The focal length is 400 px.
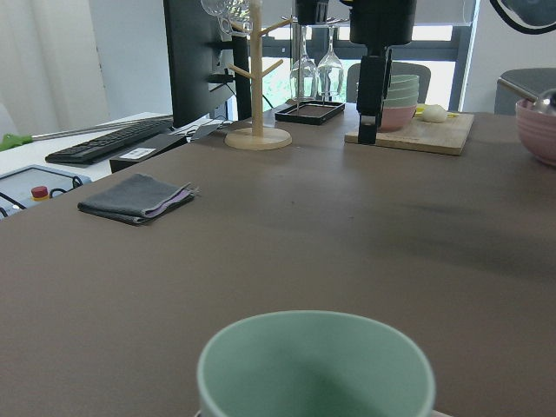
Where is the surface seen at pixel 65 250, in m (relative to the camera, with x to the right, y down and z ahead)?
(-0.252, 0.047, 0.478)

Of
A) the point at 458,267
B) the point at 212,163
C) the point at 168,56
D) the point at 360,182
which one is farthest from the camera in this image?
the point at 168,56

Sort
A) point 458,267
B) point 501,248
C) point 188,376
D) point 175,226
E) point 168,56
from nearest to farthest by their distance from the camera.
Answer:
point 188,376
point 458,267
point 501,248
point 175,226
point 168,56

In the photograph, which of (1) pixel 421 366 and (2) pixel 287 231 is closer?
(1) pixel 421 366

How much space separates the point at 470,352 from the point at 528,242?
0.225 m

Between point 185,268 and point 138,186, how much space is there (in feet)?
0.777

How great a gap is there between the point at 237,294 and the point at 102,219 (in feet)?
0.854

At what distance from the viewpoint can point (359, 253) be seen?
46.5cm

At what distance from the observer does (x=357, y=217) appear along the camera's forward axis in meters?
0.548

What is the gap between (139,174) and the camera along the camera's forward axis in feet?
2.162

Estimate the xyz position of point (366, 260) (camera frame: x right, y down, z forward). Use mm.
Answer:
(98, 55, 451)

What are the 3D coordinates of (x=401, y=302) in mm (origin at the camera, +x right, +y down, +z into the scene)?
(117, 87, 383)

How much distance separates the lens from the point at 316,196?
614 millimetres

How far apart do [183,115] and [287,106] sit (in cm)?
41.4

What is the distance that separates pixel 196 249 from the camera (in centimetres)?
47.7

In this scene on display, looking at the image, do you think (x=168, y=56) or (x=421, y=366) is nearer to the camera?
(x=421, y=366)

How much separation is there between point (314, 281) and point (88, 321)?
216 millimetres

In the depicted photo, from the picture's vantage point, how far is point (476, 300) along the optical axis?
0.386 m

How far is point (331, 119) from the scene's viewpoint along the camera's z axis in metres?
1.071

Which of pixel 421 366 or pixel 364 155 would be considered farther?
pixel 364 155

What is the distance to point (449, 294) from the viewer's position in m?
0.395

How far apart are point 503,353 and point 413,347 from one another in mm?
222

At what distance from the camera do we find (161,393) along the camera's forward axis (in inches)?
11.55
